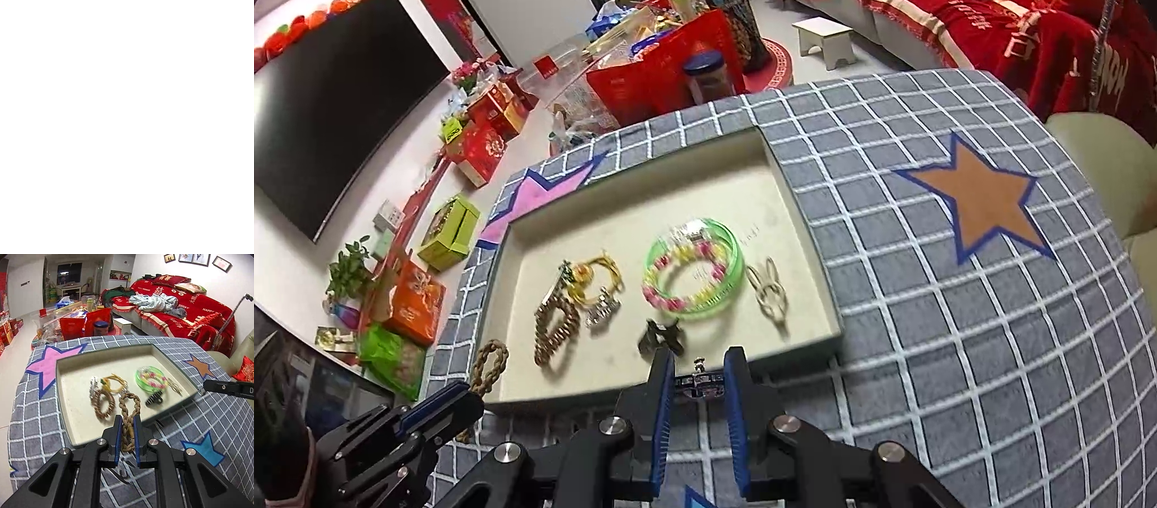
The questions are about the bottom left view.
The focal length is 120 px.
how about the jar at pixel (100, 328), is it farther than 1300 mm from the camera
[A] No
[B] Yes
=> A
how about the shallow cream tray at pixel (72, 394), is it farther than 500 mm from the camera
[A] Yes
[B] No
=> B
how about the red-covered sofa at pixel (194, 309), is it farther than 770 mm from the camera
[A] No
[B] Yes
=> B
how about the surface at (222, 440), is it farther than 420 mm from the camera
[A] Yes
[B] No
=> B
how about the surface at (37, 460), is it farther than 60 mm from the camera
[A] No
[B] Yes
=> B
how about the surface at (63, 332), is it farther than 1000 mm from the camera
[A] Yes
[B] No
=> B
